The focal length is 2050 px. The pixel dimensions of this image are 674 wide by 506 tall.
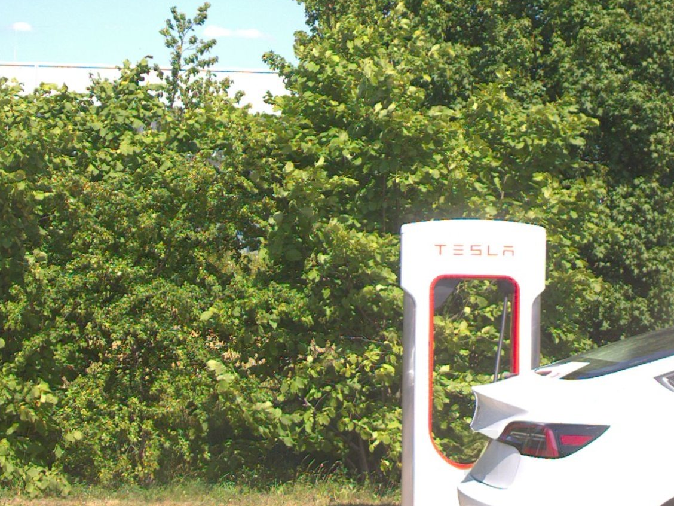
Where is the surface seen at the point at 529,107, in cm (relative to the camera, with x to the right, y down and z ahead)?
(138, -103, 1480)

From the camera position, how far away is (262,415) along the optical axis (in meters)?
13.3

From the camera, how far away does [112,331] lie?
44.9 ft

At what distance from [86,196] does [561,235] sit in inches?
123

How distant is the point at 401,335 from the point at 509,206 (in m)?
1.30

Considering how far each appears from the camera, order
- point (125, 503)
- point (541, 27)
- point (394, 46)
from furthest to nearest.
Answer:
point (541, 27)
point (394, 46)
point (125, 503)

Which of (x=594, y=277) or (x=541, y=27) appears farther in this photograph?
(x=541, y=27)

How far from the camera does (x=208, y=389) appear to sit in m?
13.5

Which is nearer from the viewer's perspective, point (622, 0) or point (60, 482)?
point (60, 482)

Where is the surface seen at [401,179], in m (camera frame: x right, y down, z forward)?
(0.42, -0.48, 13.35)

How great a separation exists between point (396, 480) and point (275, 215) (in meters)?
2.00

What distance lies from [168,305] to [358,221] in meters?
1.35

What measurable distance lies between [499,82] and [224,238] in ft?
11.6

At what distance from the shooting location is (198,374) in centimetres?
1351

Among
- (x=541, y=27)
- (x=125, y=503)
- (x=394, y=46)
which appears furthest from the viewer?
(x=541, y=27)

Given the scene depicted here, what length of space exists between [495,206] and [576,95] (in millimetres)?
3413

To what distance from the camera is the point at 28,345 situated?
1373 cm

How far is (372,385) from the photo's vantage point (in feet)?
44.2

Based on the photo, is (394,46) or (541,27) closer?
(394,46)

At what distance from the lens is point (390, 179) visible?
13.7m

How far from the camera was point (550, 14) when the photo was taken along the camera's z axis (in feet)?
52.5

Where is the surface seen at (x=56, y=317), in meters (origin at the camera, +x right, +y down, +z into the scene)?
(-1.85, 0.42, 13.49)

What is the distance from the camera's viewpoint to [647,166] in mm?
16775
